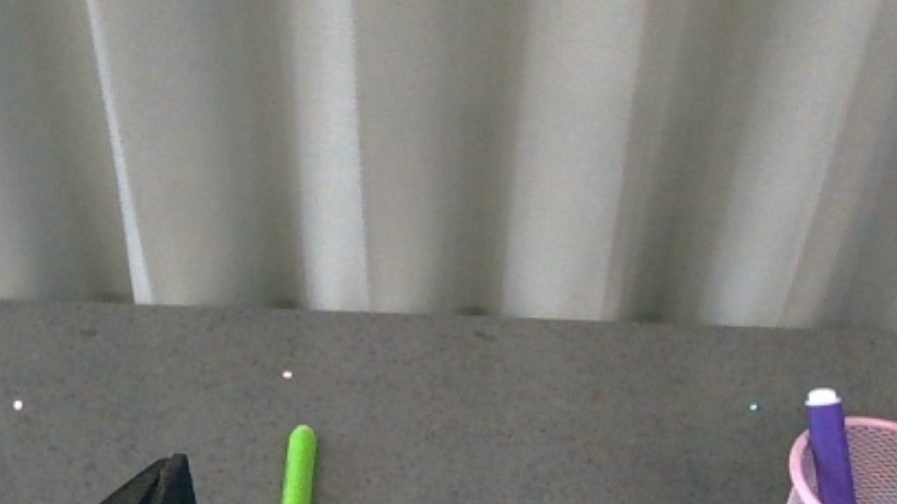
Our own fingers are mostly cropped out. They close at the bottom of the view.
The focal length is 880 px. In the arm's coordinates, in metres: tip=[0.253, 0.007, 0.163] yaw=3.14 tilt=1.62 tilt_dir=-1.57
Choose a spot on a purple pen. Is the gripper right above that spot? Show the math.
Purple pen: at (823, 406)
Where the gripper would land: below the image
Gap right in the image ≈ 0.155 m
Gap up in the image ≈ 0.237 m
Image right, in the arm's axes = (cos(yaw), sin(yaw)) = (cos(3.14), sin(3.14)) = (-1.000, 0.002)
Image up, in the arm's axes = (-sin(yaw), cos(yaw)) = (-0.002, -1.000)
Move = gap right × image right + gap up × image up = 0.155 × (-1.000, 0.002) + 0.237 × (-0.002, -1.000) = (-0.155, -0.237) m
New position = tip + move = (0.253, 0.007) + (-0.155, -0.237) = (0.098, -0.230) m
Length of the move = √((-0.155)² + (-0.237)²) = 0.283 m
Lined up (within 0.02 m)? 0.283 ≥ 0.02, so no
